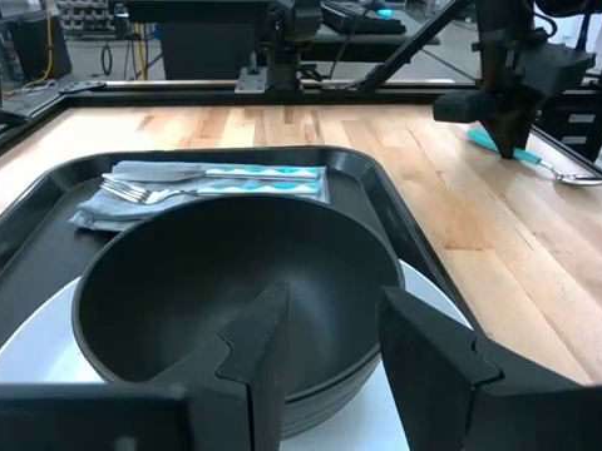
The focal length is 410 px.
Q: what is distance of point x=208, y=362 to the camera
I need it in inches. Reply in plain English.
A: The depth of point x=208, y=362 is 2.5 in.
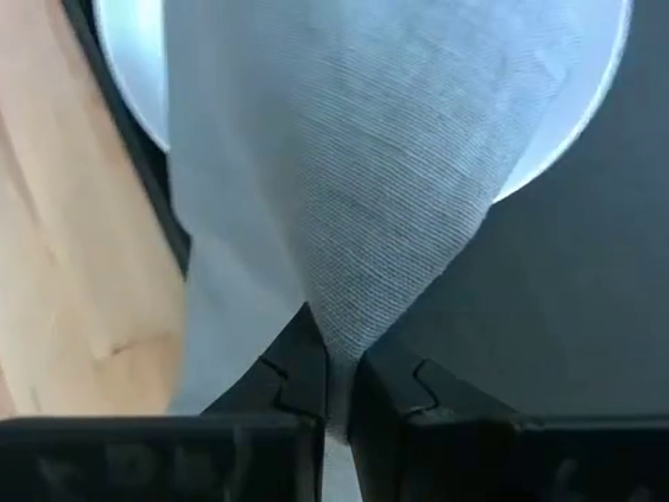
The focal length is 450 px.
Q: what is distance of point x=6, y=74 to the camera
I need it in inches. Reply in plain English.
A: The depth of point x=6, y=74 is 9.2 in.
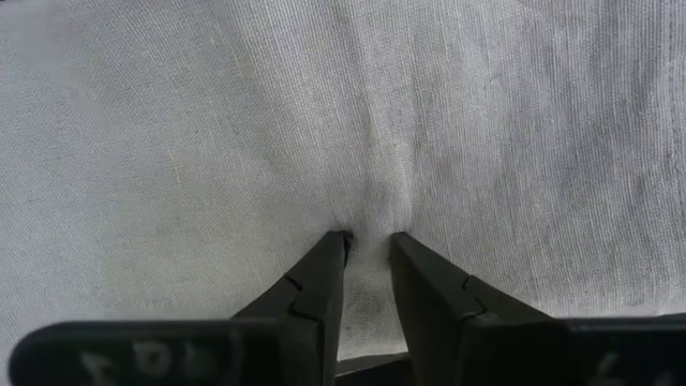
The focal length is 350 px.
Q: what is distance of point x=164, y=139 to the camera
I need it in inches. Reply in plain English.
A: The depth of point x=164, y=139 is 3.9 in.
